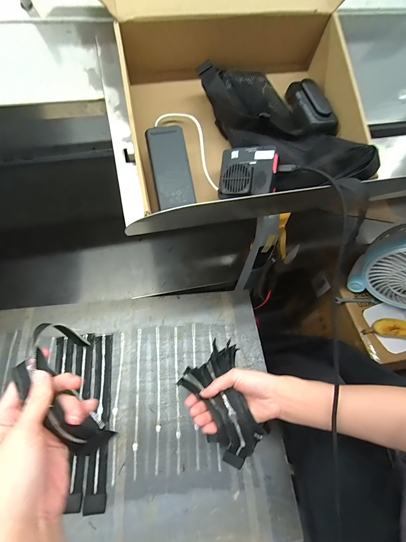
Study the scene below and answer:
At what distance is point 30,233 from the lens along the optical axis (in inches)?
33.19

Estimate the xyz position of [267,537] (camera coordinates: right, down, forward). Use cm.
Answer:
(10.7, 44.1, 42.2)

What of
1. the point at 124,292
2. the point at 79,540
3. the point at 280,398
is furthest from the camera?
the point at 124,292

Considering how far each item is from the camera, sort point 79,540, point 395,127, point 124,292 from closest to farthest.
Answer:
point 79,540 < point 395,127 < point 124,292

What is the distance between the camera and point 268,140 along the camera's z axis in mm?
395

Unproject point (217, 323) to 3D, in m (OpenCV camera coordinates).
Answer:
(0.034, 0.121, 0.588)

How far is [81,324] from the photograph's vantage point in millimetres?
571

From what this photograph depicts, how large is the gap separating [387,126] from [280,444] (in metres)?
0.634

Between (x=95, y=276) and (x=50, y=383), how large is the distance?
610 mm

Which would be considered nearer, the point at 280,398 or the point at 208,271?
the point at 280,398

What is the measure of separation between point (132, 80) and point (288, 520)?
77.6cm

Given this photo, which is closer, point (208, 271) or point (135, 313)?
point (135, 313)

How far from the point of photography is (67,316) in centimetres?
57.9

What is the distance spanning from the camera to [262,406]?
35.3 cm

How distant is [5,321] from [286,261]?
0.797m

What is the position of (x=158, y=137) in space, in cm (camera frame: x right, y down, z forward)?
(-6.1, -18.4, 35.2)

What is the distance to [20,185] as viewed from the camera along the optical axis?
0.843 m

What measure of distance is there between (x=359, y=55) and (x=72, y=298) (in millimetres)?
958

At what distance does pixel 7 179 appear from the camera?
84.0 centimetres

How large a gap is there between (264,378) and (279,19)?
500 mm

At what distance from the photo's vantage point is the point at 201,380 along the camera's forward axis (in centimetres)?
40.2

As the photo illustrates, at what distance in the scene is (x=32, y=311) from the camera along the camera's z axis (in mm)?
577
